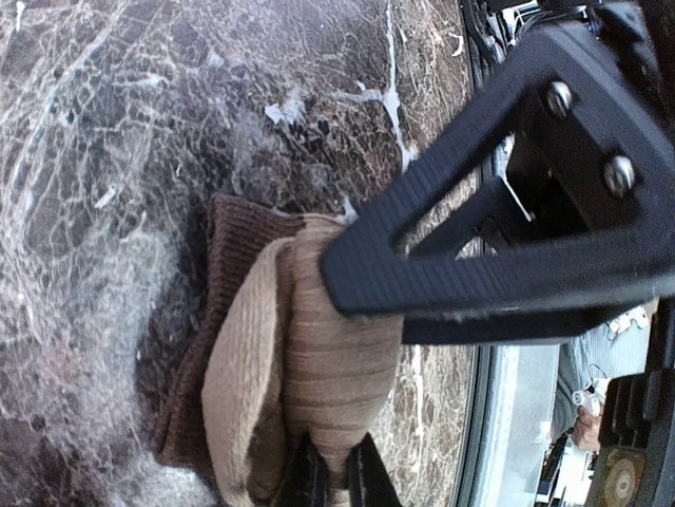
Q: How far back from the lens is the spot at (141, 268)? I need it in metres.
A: about 0.073 m
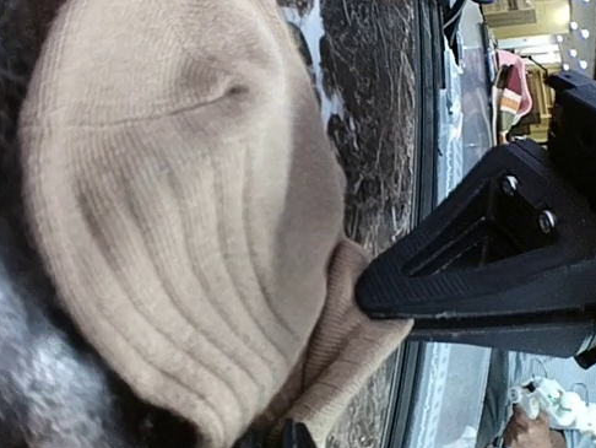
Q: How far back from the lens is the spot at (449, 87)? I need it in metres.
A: about 0.305 m
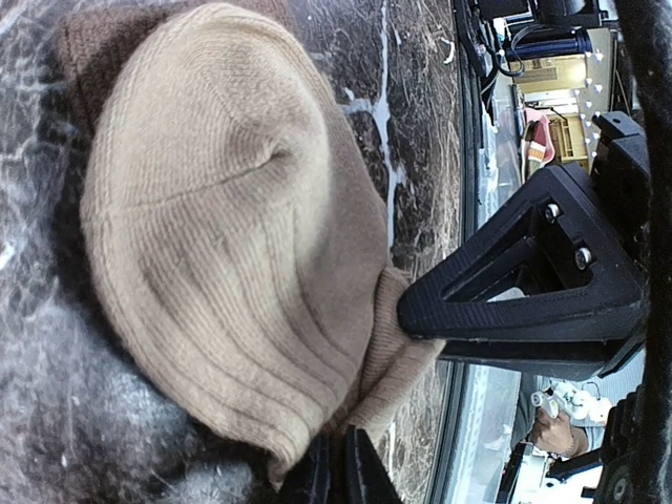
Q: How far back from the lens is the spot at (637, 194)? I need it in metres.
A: about 0.083 m
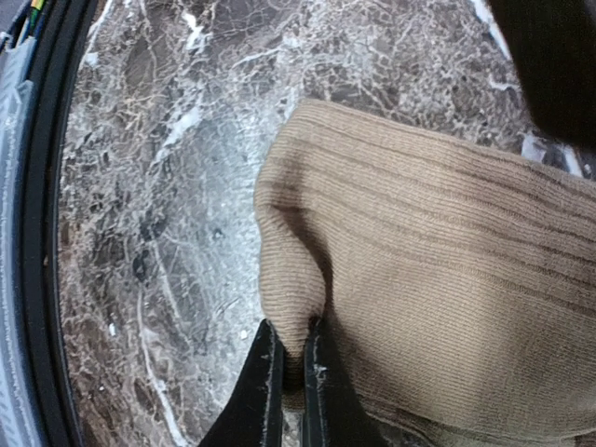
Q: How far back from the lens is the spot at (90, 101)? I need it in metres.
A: about 0.136 m
